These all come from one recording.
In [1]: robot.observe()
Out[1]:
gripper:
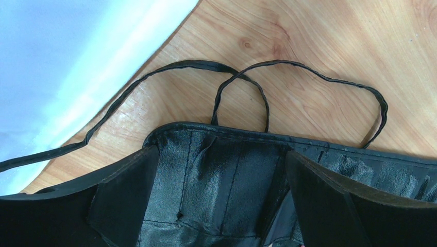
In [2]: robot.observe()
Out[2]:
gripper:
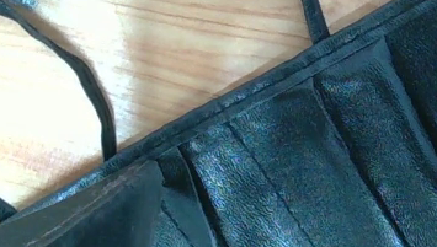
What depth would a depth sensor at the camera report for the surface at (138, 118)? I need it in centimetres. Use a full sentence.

From the viewpoint of this photo, the surface at (138, 118) is 15.4 cm away.

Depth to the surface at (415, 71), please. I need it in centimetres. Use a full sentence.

In camera coordinates, the surface at (415, 71) has a depth of 13.5 cm.

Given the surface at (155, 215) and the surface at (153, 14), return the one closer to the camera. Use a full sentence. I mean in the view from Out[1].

Between the surface at (155, 215) and the surface at (153, 14), the lens is nearest to the surface at (153, 14).

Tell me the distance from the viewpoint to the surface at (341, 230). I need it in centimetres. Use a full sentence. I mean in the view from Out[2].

Seen from the camera, the surface at (341, 230) lies at a depth of 15.4 cm.

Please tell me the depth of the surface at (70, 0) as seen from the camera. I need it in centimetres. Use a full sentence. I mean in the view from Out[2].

The distance between the lens and the surface at (70, 0) is 14.4 cm.

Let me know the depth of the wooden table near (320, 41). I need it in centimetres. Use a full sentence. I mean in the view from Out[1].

Looking through the camera, the wooden table near (320, 41) is about 13.4 cm away.

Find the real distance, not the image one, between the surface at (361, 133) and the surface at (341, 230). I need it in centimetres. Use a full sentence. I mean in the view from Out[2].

The direct distance between the surface at (361, 133) and the surface at (341, 230) works out to 3.1 cm.

